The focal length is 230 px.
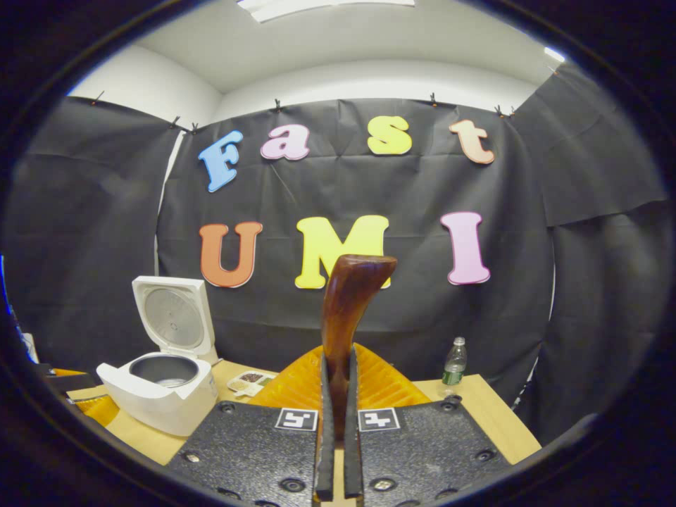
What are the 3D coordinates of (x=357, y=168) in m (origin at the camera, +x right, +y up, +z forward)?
(0.080, 0.395, 0.877)

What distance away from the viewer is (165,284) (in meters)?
0.402

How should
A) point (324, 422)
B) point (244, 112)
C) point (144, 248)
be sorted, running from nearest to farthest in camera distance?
point (324, 422)
point (144, 248)
point (244, 112)

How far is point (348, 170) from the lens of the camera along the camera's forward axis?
34.62 inches

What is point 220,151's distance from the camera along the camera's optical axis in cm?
92.7

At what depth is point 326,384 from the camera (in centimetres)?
8.9

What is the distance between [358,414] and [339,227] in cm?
81.7

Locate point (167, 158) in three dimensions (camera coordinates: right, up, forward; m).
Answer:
(-0.943, 0.606, 0.891)

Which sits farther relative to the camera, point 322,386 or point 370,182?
point 370,182

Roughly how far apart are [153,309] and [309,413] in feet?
1.833

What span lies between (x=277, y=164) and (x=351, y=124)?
403 mm

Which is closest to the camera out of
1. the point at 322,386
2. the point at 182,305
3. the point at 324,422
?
the point at 324,422

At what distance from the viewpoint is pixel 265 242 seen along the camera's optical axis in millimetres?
870

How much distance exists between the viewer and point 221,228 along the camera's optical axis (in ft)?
2.897

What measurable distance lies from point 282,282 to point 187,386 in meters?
0.574

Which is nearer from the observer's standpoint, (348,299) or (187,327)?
(348,299)

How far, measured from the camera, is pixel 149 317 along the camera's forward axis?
396mm

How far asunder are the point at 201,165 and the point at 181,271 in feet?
1.986

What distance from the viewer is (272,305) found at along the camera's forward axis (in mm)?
824

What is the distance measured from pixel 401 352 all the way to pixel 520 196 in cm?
94.0

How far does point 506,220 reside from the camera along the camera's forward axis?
0.767 metres

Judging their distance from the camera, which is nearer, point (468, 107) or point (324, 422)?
point (324, 422)

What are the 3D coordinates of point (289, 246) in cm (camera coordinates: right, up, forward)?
(-18.8, 2.9, 86.3)
